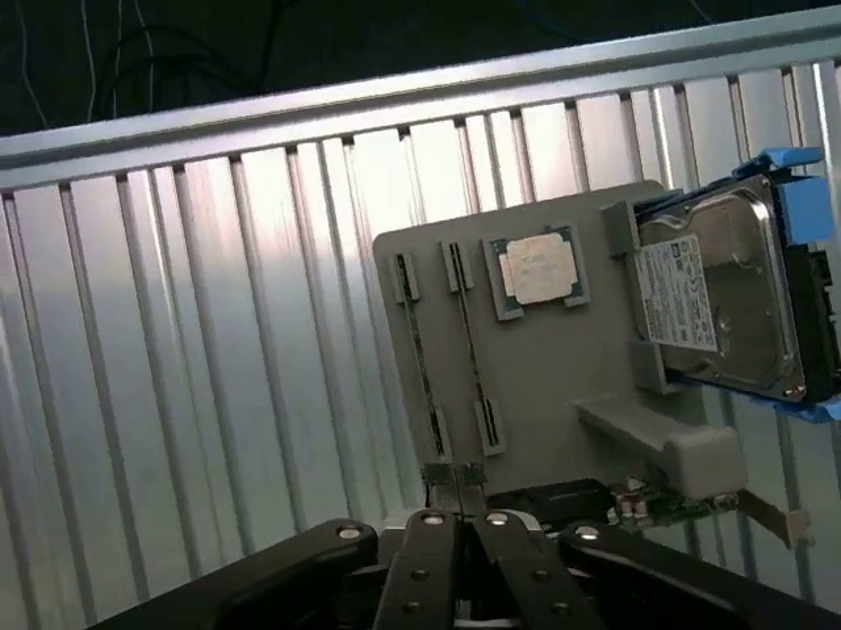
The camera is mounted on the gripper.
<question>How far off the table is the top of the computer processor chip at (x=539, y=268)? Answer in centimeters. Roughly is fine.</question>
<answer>2 centimetres</answer>
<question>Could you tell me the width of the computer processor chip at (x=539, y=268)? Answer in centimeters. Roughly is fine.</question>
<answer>5 centimetres</answer>
